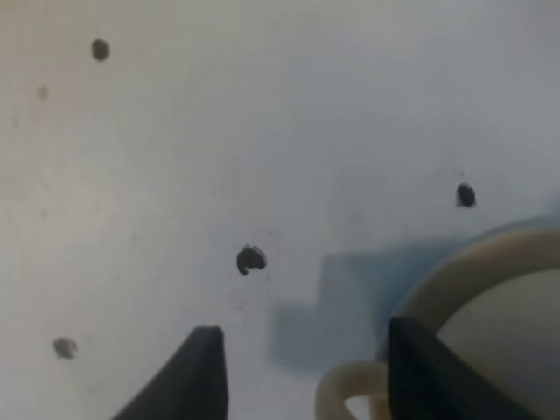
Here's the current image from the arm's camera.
Query: i need the depth for pixel (24, 318)
[inches]
Result: roughly 7.4 in
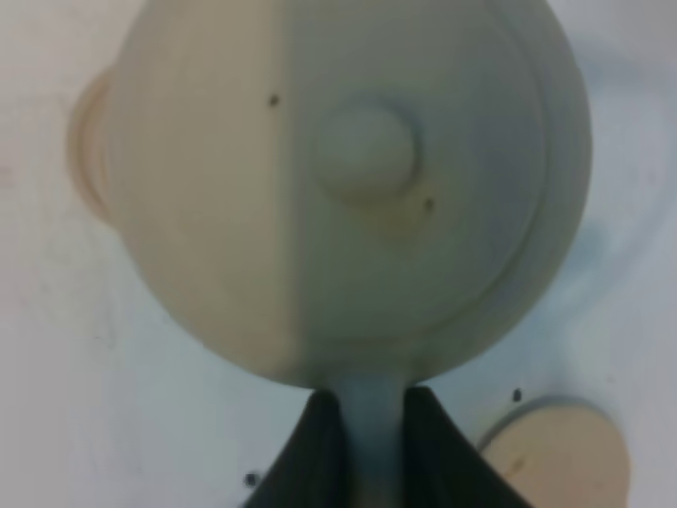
Query: i need the depth for pixel (315, 461)
[inches]
Result: roughly 3.6 in
